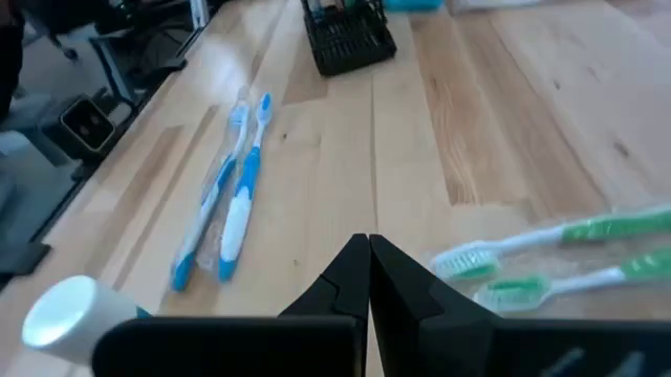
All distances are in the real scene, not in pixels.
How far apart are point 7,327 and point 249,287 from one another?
0.169 metres

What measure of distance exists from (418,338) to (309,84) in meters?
0.319

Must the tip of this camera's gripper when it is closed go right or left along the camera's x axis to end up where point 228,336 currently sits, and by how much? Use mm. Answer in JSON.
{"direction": "left", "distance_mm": 21}

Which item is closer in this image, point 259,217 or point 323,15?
point 259,217

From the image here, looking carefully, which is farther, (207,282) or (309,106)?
(309,106)

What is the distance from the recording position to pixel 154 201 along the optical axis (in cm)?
27.4

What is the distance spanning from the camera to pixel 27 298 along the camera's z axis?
0.233 meters

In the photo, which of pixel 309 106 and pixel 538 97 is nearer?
pixel 538 97

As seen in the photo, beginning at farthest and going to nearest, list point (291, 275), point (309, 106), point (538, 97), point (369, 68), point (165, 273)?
point (369, 68), point (309, 106), point (538, 97), point (165, 273), point (291, 275)

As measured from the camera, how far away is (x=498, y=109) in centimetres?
24.9

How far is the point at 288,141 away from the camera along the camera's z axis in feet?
0.936

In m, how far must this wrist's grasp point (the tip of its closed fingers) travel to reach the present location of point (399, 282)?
0.038

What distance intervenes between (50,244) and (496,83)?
1.249 feet

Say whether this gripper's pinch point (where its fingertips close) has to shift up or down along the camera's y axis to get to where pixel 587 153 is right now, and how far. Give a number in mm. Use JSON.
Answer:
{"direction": "up", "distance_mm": 41}

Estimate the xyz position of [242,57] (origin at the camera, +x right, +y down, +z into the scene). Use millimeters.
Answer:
(-121, -173, 437)

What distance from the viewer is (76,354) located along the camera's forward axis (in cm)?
9.9

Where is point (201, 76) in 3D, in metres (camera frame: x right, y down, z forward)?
(-0.169, -0.143, 0.424)

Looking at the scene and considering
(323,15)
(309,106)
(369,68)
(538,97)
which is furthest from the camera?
(323,15)

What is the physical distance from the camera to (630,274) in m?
0.148

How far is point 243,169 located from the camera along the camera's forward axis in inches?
10.29

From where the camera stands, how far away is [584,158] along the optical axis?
201 millimetres

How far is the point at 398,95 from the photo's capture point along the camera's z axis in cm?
29.2

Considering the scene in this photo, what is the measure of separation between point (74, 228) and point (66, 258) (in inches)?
1.23

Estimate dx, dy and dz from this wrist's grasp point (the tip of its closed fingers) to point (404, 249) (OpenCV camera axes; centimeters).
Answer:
(2.7, 1.5, 8.0)

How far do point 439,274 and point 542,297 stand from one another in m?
0.044

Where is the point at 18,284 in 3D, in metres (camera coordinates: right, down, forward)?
(-0.233, 0.069, 0.246)

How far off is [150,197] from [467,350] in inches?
11.58
